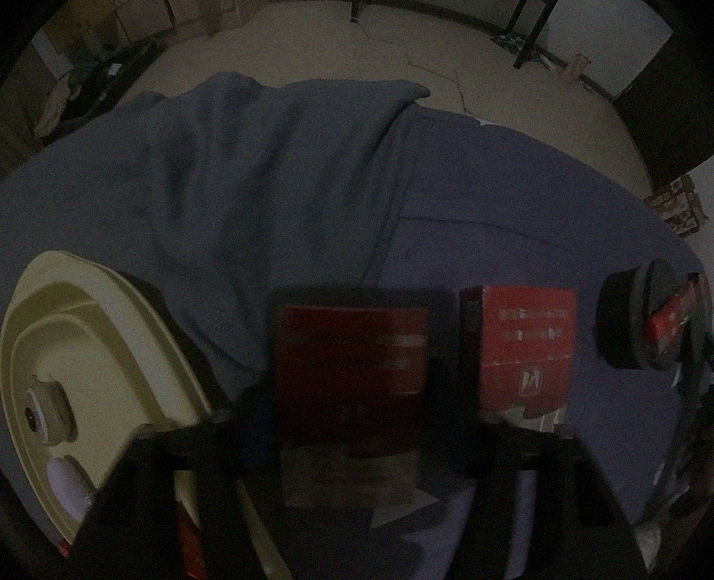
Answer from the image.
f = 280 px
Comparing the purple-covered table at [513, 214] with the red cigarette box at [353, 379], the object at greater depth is the purple-covered table.
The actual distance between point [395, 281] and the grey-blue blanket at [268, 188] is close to 0.07 m.
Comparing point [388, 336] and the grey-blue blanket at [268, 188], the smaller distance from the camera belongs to point [388, 336].
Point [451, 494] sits 0.11 m from the camera.
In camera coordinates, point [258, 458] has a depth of 0.07 m.
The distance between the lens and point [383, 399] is 0.09 m.
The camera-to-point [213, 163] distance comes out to 0.10 m.
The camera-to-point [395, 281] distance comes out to 0.12 m.
